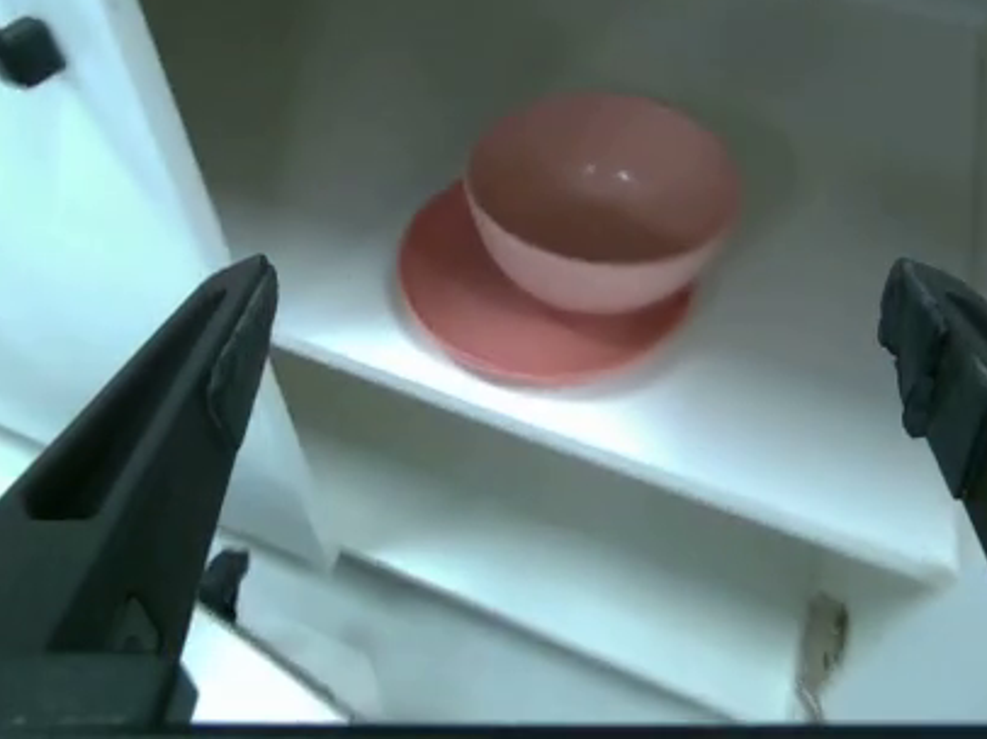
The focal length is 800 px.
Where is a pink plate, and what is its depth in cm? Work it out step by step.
Pixel: (514, 339)
Endpoints: (402, 247), (641, 357)
Apparent span = √((641 - 402)² + (357 - 247)²) = 263 px
Real span ≈ 15.0 cm
Depth = focal length · real span / apparent span = 800 · 15.0 / 263 = 45.6 cm
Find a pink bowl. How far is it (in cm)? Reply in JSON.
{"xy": [599, 183], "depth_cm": 47.1}
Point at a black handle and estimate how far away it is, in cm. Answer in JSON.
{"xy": [23, 49], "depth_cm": 29.0}
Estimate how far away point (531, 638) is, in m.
0.720
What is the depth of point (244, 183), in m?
0.514
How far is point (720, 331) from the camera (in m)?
0.435
